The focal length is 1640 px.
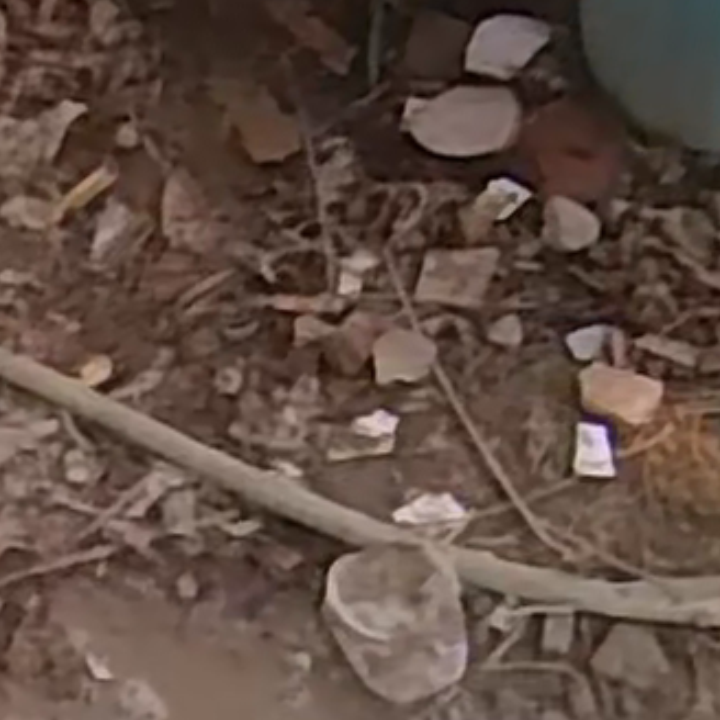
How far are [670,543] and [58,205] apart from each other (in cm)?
51.9

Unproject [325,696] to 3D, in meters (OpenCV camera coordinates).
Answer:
(-0.020, 0.200, 0.986)

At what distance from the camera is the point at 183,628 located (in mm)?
1022

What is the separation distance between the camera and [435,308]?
119.0 cm

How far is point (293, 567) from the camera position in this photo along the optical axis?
1.034 metres

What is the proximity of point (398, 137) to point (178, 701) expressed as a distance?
51.7 cm

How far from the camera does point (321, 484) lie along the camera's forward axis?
109.3 cm

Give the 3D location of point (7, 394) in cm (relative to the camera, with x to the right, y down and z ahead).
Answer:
(-23.9, 2.3, 112.8)

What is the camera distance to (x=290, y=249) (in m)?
1.221

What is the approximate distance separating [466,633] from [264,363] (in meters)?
0.260

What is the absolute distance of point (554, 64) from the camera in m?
1.370

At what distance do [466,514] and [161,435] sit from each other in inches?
8.26

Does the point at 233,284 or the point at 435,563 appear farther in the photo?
the point at 233,284

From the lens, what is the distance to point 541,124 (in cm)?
131.7

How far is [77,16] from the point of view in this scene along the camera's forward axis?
139.0cm

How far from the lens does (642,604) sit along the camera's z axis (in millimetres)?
1006

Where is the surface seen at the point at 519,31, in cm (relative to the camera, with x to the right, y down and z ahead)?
(13.7, -28.3, 139.6)

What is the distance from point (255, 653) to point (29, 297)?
34.0cm

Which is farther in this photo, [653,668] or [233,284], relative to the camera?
[233,284]

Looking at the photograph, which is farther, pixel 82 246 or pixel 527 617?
pixel 82 246

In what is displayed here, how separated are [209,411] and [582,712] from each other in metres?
0.324
